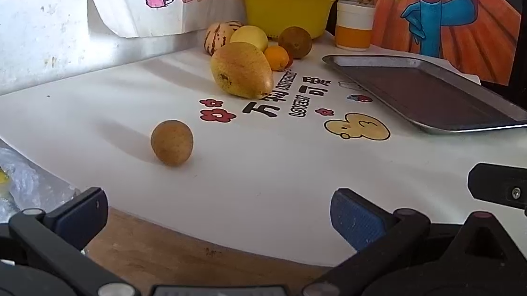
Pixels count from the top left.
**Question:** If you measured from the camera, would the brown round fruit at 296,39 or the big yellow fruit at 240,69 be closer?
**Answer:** That would be the big yellow fruit.

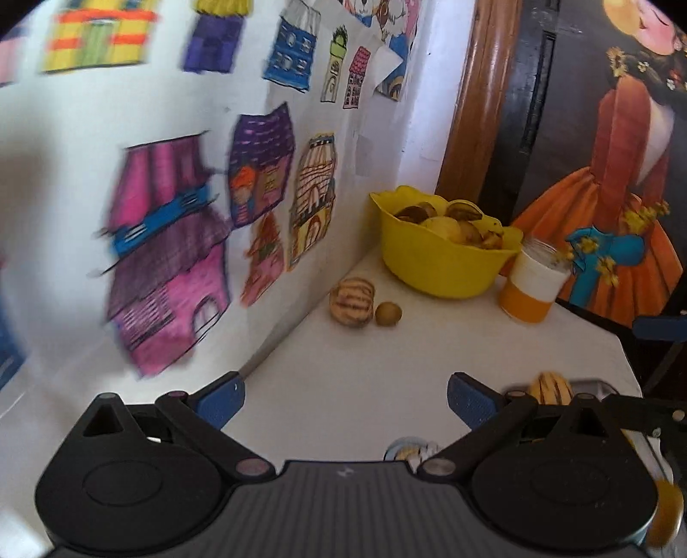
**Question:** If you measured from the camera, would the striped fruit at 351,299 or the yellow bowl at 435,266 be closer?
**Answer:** That would be the striped fruit.

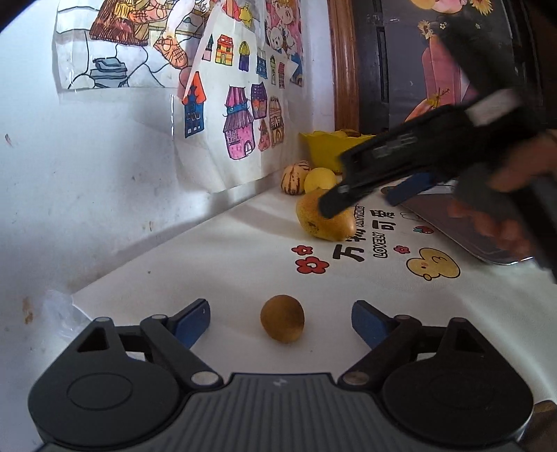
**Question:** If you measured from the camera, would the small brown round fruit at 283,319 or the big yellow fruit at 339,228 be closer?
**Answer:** That would be the small brown round fruit.

